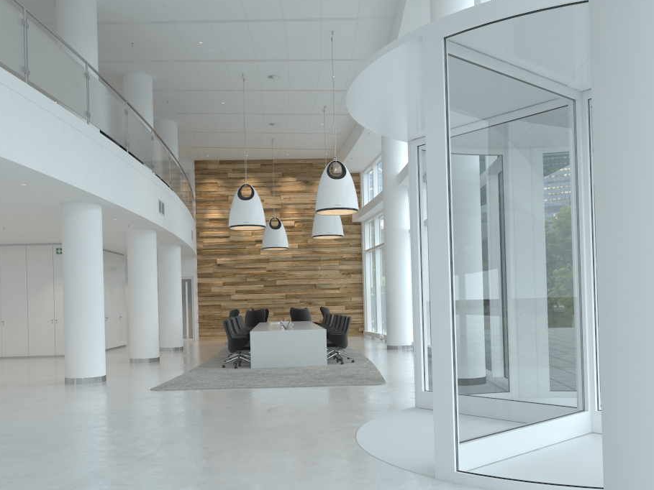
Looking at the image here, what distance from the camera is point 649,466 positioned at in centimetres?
206

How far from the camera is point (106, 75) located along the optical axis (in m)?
15.3

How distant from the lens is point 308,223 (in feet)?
79.0

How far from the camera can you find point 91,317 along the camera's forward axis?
10.9 meters

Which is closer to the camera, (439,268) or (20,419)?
(439,268)

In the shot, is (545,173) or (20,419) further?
(20,419)

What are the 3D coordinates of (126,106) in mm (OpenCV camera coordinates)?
(-3803, -2610, 12454)

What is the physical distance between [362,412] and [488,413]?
10.4 ft

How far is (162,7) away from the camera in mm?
12029

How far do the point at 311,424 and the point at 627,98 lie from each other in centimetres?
500

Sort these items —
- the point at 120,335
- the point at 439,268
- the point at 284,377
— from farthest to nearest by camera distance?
1. the point at 120,335
2. the point at 284,377
3. the point at 439,268

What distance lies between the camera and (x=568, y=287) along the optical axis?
153 inches

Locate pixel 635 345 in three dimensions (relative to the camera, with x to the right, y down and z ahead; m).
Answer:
(1.05, 0.34, 2.13)

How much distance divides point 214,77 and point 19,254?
7.31 metres

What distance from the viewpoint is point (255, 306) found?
23.7m

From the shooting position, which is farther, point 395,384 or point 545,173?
point 395,384

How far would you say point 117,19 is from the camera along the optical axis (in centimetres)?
1248

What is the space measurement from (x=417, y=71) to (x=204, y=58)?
10087 mm

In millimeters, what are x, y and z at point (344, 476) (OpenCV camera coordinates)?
(123, 1663, 4460)

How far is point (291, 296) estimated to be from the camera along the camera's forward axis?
23.8 meters

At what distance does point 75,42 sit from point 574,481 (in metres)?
10.6

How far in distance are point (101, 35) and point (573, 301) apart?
1193 centimetres

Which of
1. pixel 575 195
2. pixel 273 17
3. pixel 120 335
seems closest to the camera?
pixel 575 195
